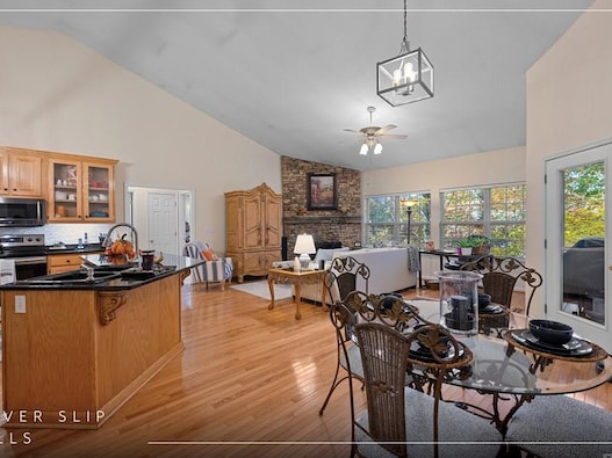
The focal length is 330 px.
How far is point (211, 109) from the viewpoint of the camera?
6.84 metres

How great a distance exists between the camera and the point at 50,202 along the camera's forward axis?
489cm

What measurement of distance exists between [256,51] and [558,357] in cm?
492

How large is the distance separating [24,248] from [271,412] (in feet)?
14.9

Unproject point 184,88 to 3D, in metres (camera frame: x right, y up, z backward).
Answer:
(-2.34, 2.70, -6.29)

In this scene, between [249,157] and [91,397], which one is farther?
[249,157]

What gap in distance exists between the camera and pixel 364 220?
8.99 meters

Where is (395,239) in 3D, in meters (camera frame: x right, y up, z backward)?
(2.26, -0.26, -8.29)

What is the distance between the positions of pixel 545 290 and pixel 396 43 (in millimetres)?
3417

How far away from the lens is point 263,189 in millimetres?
7350

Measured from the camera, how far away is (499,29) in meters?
3.54

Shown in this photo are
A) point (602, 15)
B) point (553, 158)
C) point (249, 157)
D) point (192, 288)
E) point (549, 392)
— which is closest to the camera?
point (549, 392)

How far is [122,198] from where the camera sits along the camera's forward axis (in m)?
6.04

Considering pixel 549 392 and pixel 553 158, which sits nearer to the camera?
pixel 549 392

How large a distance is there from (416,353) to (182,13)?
4.95m

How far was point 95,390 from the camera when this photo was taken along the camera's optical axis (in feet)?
7.03

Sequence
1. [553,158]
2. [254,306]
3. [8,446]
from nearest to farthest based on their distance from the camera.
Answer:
[8,446]
[553,158]
[254,306]

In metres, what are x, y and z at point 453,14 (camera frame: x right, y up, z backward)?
(1.55, 2.26, -3.42)

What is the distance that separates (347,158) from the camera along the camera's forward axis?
8.11m

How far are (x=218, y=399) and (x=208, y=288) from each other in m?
4.18

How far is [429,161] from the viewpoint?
7.37 m

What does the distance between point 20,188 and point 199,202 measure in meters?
2.95

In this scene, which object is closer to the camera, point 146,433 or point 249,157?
point 146,433
